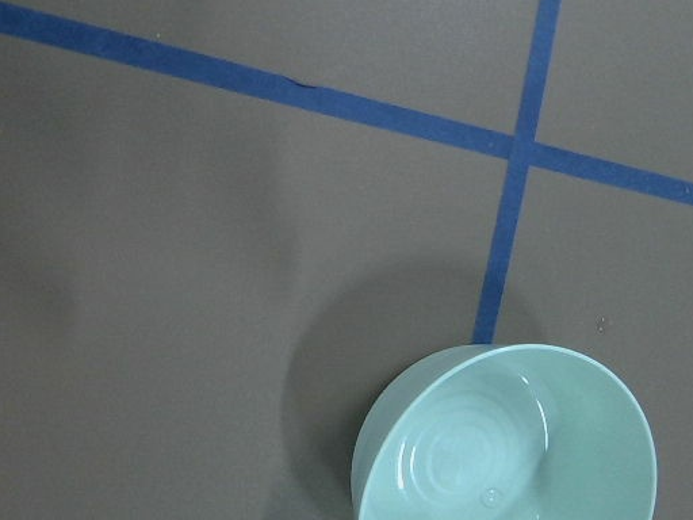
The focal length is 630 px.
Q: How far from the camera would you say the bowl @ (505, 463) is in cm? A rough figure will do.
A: 27 cm, roughly.
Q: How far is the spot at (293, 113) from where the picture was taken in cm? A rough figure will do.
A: 23 cm.
